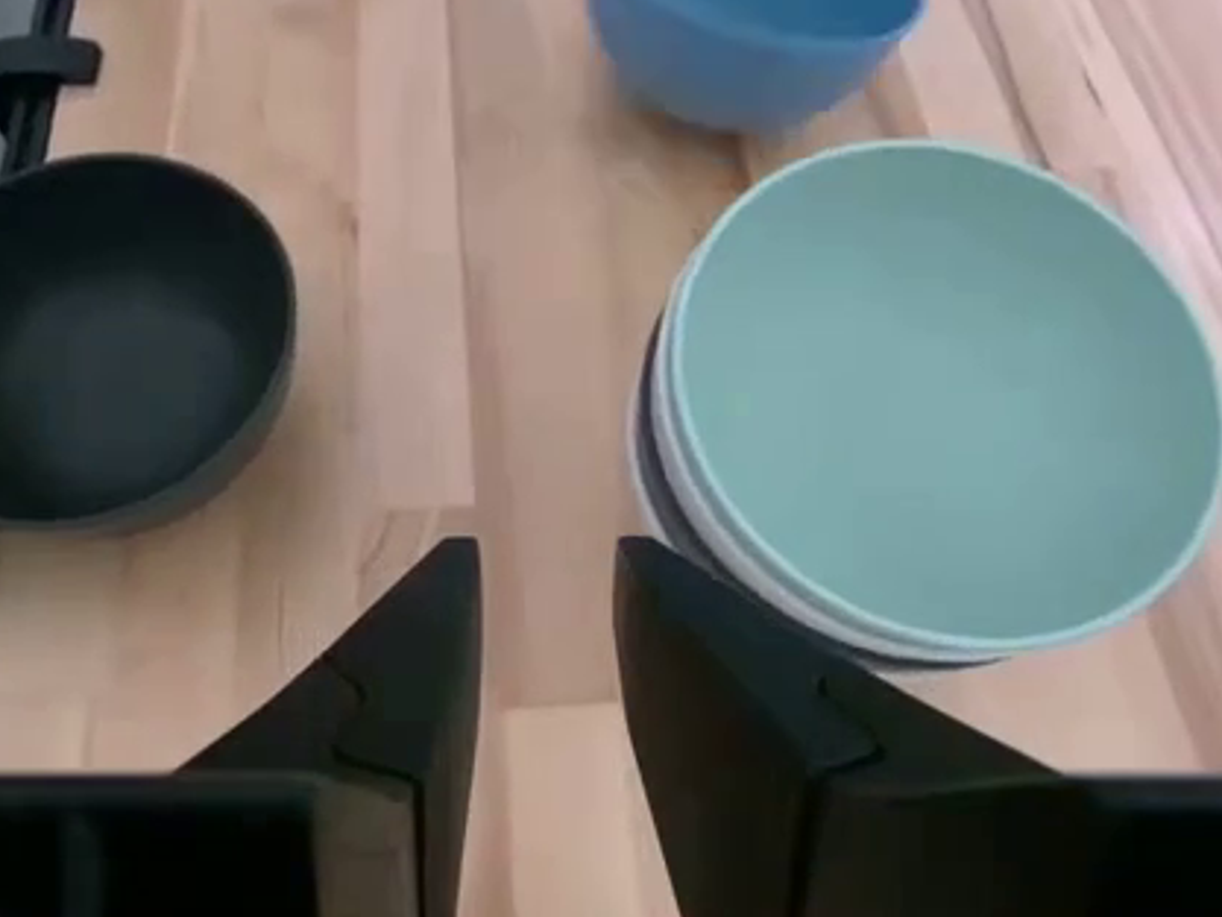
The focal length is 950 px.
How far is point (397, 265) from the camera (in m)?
0.422
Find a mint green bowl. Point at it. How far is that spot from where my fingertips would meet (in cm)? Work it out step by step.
Where the fingertips would meet: at (562, 572), depth ≈ 10.9 cm
Mint green bowl: at (948, 391), depth ≈ 30.1 cm
Forward = object depth - fingertip depth = 30.1 - 10.9 = 19.2 cm
Right of the fingertips ≈ 14.1 cm
Down from the fingertips ≈ -2.5 cm
Total distance = √(forward² + right² + down²) = √(19.2² + 14.1² + (-2.5)²) = 24.0 cm
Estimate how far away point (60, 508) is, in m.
0.345
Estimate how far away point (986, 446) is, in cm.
29.2
